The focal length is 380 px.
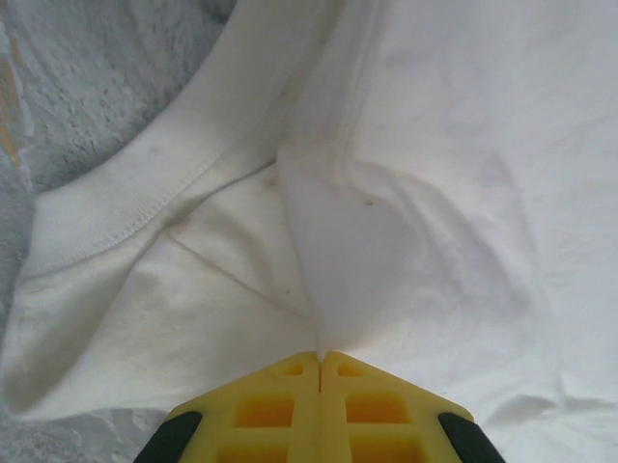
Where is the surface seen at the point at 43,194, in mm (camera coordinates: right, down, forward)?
(-84, -12, 116)

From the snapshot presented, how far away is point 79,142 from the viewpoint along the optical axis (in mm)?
112

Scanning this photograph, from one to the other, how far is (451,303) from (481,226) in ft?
0.115

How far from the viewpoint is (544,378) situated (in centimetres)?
20.1

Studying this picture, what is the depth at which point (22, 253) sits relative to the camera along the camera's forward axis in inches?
4.83

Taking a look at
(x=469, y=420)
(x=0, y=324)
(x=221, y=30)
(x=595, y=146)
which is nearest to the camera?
(x=469, y=420)

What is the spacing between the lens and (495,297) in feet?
0.553

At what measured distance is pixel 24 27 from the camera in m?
0.098

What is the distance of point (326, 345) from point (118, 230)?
8.0 cm

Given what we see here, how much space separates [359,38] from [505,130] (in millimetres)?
67

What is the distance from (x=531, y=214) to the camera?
16.0 cm

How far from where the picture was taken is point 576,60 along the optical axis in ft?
0.450

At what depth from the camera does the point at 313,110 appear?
0.401 feet

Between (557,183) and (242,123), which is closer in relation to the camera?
(242,123)

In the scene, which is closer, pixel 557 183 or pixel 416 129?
pixel 416 129

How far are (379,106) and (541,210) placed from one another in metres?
0.090

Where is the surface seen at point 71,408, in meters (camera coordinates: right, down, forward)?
(-0.086, 0.063, 0.133)
